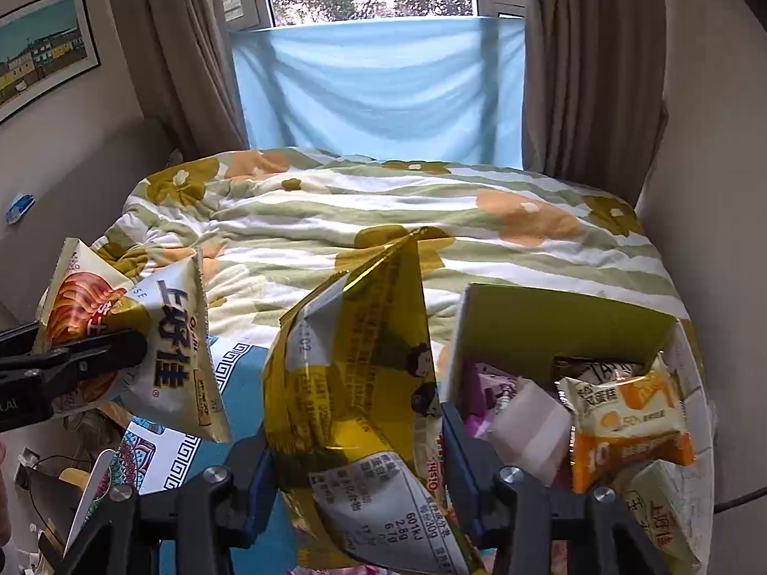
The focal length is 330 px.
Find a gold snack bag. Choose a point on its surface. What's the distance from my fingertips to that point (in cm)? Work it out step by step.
Where the fingertips would meet: pixel (361, 417), depth ~ 12.9 cm
Gold snack bag: pixel (352, 407), depth ~ 9.0 cm
Forward = object depth - fingertip depth = 9.0 - 12.9 = -3.9 cm
Right of the fingertips ~ -0.3 cm
Down from the fingertips ~ -1.4 cm
Total distance = sqrt(forward**2 + right**2 + down**2) = sqrt((-3.9)**2 + (-0.3)**2 + (-1.4)**2) = 4.2 cm
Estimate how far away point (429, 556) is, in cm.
7.3
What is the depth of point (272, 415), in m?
0.093
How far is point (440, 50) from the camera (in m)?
0.861
